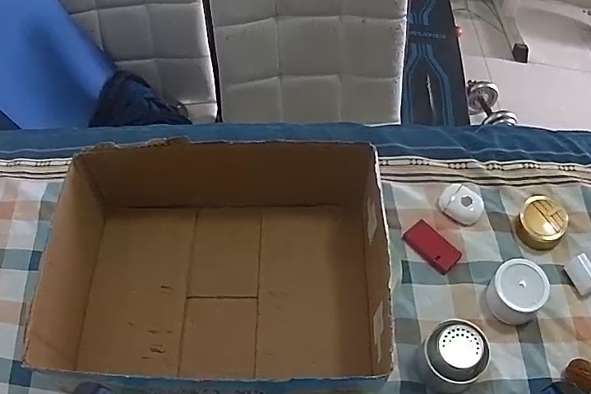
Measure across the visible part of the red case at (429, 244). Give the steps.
Physical size ≈ 7.0 cm
Endpoints: (410, 226), (455, 267)
Size in the image = sqrt((455 - 410)^2 + (267 - 226)^2) = 61 px
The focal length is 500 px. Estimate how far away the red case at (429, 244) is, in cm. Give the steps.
Depth = focal length * physical size / size in the image = 500 * 7.0 / 61 = 57.4 cm
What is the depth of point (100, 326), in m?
0.501
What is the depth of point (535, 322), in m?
0.518
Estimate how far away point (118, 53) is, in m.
1.016
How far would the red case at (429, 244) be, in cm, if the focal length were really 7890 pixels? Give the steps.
Depth = focal length * physical size / size in the image = 7890 * 7.0 / 61 = 905.4 cm
